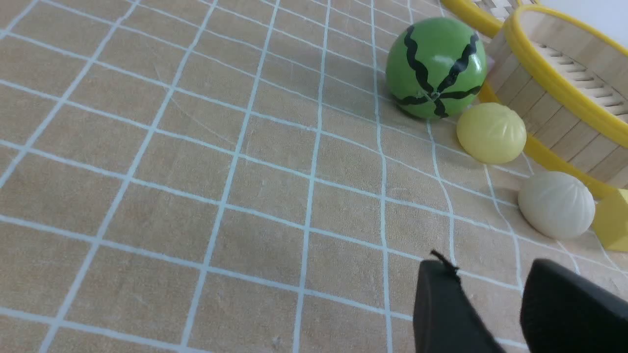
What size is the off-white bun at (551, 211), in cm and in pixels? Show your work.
Physical size: about 4.6 cm
Edge pixels: (540, 232), (572, 176)
Apparent size = sqrt((572 - 540)^2 + (232 - 176)^2) = 64 px
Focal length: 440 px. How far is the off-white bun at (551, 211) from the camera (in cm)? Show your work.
Distance from the camera = focal length * physical size / apparent size = 440 * 4.6 / 64 = 31.6 cm
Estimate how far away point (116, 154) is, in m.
0.234
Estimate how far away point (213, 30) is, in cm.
34.0
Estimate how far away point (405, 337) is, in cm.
22.6
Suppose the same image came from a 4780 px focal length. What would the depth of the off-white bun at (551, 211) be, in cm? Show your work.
Distance from the camera = focal length * physical size / apparent size = 4780 * 4.6 / 64 = 343.6 cm
